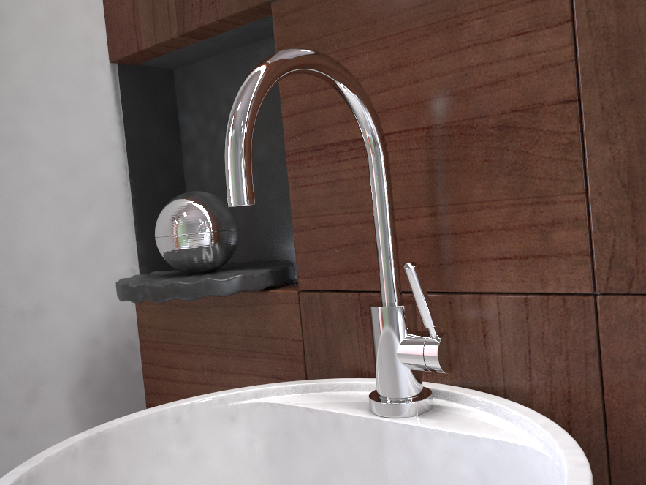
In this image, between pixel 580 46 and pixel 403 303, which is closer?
pixel 580 46

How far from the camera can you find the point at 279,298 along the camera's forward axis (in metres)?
0.74

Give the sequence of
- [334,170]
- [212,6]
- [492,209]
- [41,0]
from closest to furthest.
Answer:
[492,209] → [334,170] → [212,6] → [41,0]

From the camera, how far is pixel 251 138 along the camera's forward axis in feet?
1.45

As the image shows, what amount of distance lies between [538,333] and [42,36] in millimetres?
698

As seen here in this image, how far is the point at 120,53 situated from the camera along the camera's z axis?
2.89ft

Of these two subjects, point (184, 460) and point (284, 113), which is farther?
point (284, 113)

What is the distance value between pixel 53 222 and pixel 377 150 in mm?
478

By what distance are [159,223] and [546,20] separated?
0.48 metres

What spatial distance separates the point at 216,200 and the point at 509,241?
37 centimetres

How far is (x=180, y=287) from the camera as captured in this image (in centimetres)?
71

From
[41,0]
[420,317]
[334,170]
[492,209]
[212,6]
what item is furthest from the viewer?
[41,0]

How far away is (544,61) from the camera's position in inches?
20.5

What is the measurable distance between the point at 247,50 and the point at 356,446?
0.56 meters

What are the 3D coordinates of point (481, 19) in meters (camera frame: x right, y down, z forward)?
(0.14, -0.19, 0.55)

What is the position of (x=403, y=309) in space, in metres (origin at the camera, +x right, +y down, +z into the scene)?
(0.07, 0.06, 0.56)

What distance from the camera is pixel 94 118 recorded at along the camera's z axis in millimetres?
880

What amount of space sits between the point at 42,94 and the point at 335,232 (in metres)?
0.44

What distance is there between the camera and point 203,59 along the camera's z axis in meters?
0.95

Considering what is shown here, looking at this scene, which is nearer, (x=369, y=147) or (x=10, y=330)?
(x=369, y=147)

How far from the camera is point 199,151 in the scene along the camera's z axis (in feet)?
3.20

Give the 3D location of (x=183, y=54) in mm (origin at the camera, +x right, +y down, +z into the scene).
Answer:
(-196, -264, 906)

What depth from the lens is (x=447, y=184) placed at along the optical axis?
588 mm
